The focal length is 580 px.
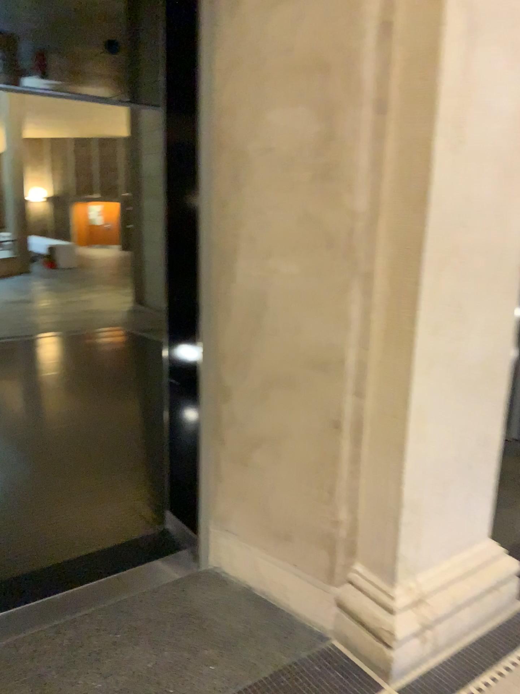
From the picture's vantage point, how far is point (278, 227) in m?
1.94

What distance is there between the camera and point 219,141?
204cm

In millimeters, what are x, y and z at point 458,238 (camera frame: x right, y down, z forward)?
(606, -307, 1764)

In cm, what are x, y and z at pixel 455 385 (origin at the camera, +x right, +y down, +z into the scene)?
(62, 14, 183)

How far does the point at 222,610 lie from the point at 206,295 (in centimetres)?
118

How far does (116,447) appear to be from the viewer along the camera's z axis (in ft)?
12.4

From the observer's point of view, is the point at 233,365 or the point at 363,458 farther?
the point at 233,365

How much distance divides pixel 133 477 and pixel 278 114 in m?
2.22

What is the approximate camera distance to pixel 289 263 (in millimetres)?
1936

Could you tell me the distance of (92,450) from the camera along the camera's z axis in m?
3.69

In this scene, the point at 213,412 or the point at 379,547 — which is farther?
the point at 213,412

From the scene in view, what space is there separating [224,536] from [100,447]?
1.66 meters

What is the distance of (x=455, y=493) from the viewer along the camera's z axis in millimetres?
2049

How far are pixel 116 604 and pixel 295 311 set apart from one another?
1.30 metres

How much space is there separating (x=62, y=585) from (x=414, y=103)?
214cm

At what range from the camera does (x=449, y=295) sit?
1.83 meters

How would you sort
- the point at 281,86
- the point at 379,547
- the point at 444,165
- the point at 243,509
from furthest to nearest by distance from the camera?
the point at 243,509 → the point at 379,547 → the point at 281,86 → the point at 444,165

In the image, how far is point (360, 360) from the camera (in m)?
1.88

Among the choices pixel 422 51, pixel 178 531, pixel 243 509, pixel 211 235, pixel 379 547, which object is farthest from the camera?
pixel 178 531

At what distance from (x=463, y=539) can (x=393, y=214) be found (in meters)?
1.23

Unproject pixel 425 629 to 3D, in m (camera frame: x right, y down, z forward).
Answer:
(0.55, 0.96, 1.93)

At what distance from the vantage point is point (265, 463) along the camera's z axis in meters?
2.15

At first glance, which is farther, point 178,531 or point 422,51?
point 178,531
